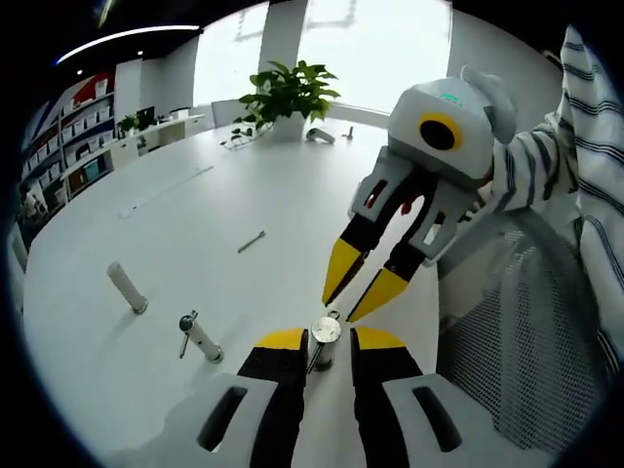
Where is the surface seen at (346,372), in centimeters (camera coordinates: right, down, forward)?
(1.8, 12.0, 15.6)

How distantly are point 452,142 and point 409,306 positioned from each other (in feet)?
0.614

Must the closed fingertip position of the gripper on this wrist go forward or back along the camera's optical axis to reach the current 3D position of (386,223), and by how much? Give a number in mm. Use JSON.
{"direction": "forward", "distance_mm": 38}

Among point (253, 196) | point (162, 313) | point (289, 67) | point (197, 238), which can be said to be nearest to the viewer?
point (162, 313)

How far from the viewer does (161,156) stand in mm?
590

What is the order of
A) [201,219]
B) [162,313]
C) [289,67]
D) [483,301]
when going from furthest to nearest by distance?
1. [289,67]
2. [201,219]
3. [483,301]
4. [162,313]

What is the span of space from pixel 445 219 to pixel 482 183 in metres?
0.039

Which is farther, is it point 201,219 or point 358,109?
point 358,109

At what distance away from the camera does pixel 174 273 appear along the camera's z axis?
0.684ft

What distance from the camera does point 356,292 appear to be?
0.230 meters

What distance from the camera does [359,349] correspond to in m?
0.085

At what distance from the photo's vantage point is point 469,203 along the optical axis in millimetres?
123

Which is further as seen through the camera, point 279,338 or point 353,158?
point 353,158

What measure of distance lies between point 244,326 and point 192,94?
14.965ft

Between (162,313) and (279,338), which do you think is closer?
(279,338)

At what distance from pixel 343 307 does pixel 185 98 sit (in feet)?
15.747

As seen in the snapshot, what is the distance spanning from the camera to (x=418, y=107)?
0.296 ft

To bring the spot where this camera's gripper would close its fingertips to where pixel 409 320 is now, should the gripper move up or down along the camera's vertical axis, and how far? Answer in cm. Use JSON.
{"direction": "down", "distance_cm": 3.3}

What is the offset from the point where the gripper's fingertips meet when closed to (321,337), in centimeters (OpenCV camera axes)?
(-0.6, 0.4, 0.3)

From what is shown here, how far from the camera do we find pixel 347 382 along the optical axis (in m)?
0.148

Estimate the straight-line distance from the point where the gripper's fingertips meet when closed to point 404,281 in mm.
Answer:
58

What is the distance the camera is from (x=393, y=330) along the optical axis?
0.638 ft

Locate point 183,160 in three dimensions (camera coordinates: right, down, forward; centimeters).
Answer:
(-47.8, -26.2, 53.8)

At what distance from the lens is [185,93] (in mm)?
2655

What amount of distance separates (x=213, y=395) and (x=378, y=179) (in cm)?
15.9

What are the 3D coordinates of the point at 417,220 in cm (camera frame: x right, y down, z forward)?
(6.6, -1.3, 13.8)

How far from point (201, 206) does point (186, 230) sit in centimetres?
7.5
